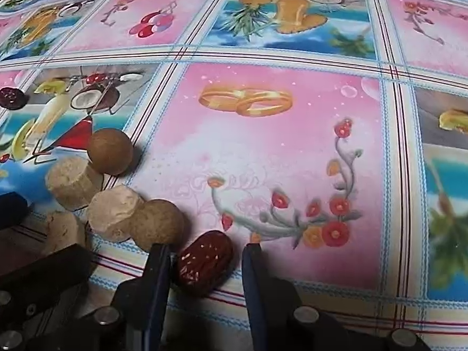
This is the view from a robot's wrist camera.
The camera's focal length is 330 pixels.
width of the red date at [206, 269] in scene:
2.7 cm
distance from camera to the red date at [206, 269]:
11.5 cm
